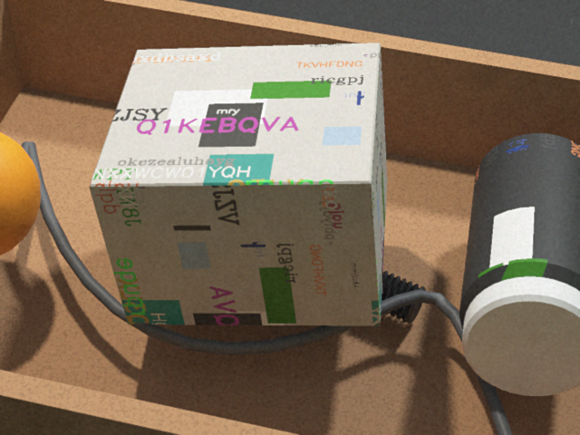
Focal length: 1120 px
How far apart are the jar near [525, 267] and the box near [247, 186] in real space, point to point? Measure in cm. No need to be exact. about 12 cm
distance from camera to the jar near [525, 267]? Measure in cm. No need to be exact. about 46 cm
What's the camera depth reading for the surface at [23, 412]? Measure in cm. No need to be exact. about 43 cm
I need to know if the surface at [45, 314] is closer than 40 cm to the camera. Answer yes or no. no
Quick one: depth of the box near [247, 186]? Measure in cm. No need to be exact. about 44 cm
